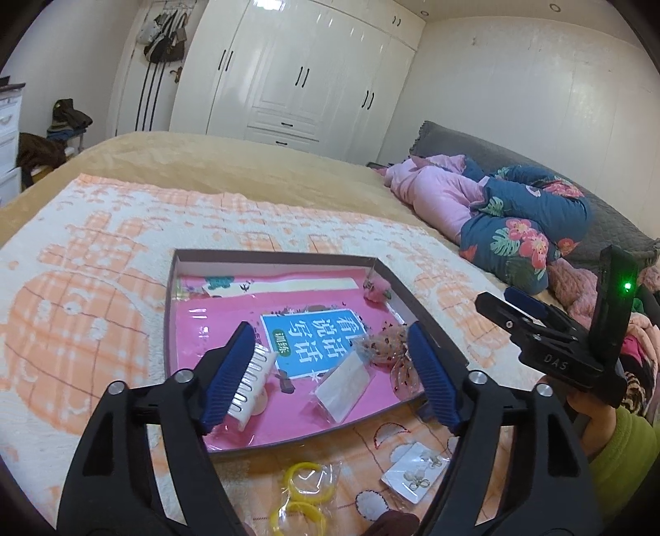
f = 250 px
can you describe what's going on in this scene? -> a black gripper with blue pads is held over a bed, where a shallow box with a pink inside holds hair accessories and other small items. the bed has an orange-and-white blanket and a heap of colourful bedding on it. tall white cupboards stand along the wall behind.
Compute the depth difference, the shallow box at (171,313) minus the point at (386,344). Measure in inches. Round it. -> -2
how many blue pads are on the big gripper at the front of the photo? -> there are two blue pads on it.
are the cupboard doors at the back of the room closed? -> yes, they're closed
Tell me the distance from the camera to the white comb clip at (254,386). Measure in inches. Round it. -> 6
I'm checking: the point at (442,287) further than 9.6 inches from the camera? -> Yep
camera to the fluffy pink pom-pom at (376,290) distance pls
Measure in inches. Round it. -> 14
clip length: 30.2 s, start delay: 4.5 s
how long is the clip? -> the clip is 30.2 s long.
